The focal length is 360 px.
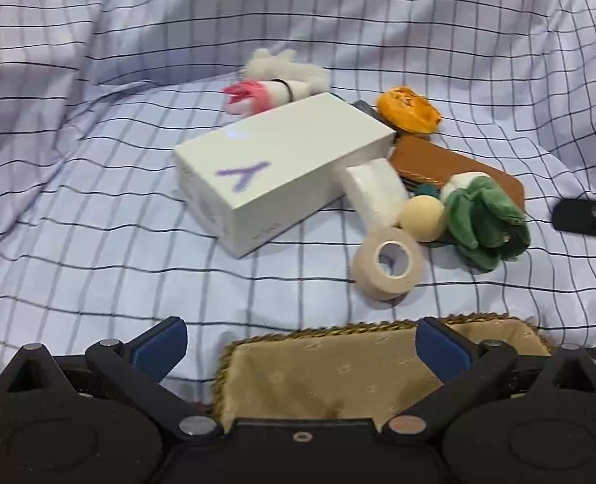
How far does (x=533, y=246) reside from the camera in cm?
27.6

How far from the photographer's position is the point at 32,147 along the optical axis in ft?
0.942

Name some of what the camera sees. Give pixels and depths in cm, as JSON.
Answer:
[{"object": "tape roll", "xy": [389, 262], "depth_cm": 24.8}, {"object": "cream ball", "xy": [422, 219], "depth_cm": 25.9}, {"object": "white box", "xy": [281, 164], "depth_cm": 25.3}, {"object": "checked cloth", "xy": [61, 222], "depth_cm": 26.3}, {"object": "lined basket", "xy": [348, 375], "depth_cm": 22.7}]

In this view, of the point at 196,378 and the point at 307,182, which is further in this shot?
the point at 307,182

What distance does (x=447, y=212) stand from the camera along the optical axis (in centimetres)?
23.7

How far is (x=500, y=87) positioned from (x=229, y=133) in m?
0.394

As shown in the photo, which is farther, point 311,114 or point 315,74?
point 315,74

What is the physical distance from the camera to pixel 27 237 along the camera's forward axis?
0.250m

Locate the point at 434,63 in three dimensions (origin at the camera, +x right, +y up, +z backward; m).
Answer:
(0.190, 0.250, -0.427)

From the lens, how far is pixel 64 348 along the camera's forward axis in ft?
0.677

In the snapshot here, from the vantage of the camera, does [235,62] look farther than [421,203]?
Yes

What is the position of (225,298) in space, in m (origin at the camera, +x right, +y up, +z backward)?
(-0.048, -0.037, -0.232)

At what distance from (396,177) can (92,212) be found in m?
0.262

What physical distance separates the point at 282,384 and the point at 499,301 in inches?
6.95

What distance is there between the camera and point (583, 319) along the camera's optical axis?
9.56 inches

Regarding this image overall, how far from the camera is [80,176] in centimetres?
29.5

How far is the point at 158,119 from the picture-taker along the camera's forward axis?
37.1cm

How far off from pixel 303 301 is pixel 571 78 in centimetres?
46.1
